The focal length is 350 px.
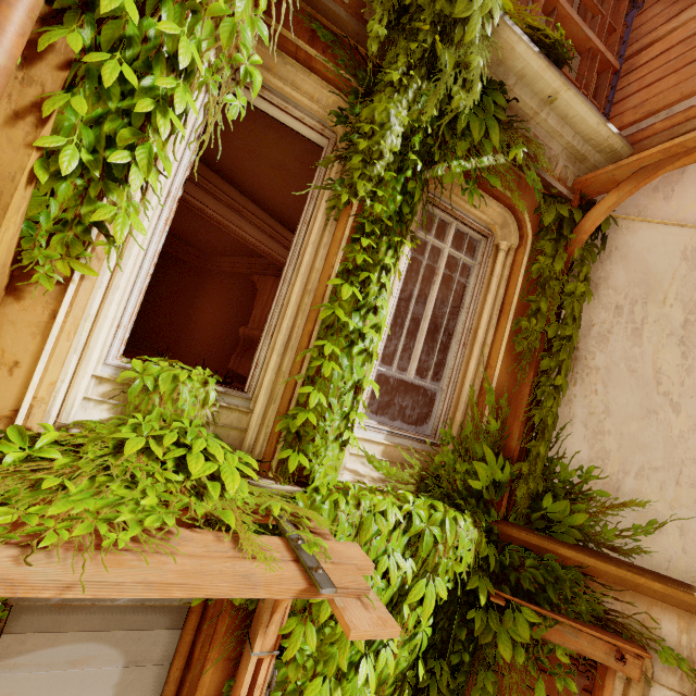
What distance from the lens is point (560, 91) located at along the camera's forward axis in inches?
138

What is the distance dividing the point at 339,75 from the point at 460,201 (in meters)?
1.77

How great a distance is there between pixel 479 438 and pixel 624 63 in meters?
5.08

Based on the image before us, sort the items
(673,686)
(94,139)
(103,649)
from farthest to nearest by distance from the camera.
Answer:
(673,686), (103,649), (94,139)

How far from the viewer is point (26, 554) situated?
1.43 metres

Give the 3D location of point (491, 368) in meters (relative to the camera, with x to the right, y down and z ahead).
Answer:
(1.65, 0.23, 4.00)

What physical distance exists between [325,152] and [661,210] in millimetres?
4099

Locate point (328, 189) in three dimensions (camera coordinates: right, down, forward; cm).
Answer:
(-17, -140, 307)

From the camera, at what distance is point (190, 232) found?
10.1 m

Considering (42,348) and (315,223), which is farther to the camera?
(315,223)

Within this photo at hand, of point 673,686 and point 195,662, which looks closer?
point 195,662

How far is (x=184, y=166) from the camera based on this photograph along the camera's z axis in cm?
285

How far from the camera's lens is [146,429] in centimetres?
251

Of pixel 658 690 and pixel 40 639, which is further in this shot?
pixel 658 690

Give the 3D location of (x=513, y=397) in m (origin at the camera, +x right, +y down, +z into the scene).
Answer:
(1.96, 0.59, 4.12)

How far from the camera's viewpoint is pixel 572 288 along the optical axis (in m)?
4.03

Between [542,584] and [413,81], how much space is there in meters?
5.00

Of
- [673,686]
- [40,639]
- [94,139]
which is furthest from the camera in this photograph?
[673,686]

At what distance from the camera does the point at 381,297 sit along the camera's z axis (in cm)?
319

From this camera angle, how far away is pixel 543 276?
4.09m

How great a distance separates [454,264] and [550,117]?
3360 millimetres

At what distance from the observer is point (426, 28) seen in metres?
2.86

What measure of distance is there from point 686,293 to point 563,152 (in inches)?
84.1
